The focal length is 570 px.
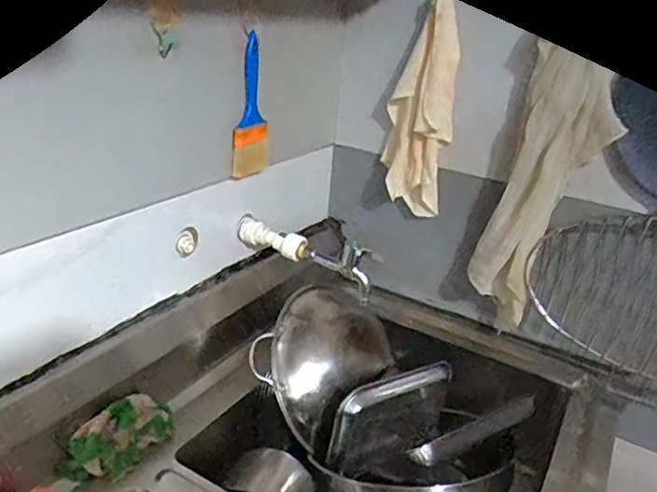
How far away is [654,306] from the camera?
37.56 inches

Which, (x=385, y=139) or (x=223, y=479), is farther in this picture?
(x=385, y=139)

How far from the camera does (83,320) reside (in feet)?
2.376

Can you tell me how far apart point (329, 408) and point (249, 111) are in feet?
1.578

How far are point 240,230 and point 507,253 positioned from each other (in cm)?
45.2

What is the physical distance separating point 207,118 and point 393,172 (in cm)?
35.8

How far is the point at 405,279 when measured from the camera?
128.7 cm

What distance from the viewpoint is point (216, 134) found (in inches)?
34.61

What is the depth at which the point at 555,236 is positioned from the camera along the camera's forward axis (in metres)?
1.022

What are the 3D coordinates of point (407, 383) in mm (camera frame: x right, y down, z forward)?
(135, 235, 975)

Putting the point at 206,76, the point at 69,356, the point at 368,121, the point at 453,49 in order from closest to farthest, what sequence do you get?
the point at 69,356 < the point at 206,76 < the point at 453,49 < the point at 368,121

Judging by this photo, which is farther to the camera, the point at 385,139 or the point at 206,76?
the point at 385,139

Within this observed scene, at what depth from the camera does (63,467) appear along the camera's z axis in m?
0.669

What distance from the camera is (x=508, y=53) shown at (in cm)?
72.2

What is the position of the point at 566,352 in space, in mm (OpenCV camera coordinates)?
(442, 199, 1064)

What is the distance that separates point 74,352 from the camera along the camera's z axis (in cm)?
72.8

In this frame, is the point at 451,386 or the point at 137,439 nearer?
the point at 137,439

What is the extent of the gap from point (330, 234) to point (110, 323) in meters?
0.572

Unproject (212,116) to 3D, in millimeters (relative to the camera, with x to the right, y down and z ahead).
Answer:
(-177, -198, 869)

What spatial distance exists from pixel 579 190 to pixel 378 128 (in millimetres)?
391

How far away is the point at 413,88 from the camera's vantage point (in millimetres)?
909

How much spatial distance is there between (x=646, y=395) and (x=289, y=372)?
620 mm

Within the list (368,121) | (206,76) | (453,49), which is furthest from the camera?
(368,121)
